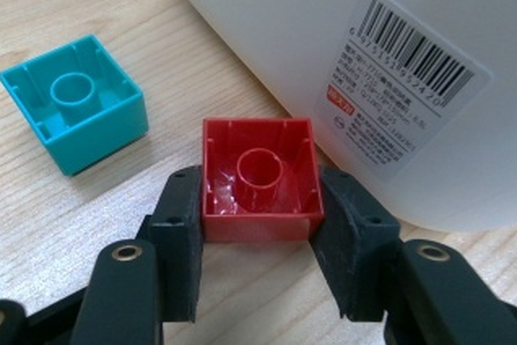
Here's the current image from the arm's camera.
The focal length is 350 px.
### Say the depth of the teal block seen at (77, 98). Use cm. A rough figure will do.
11 centimetres

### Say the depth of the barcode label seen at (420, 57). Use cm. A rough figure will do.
7 centimetres

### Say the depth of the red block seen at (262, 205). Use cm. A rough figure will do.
9 centimetres

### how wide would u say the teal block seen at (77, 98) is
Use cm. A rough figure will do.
3 centimetres

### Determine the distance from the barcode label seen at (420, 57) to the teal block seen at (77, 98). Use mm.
97 millimetres

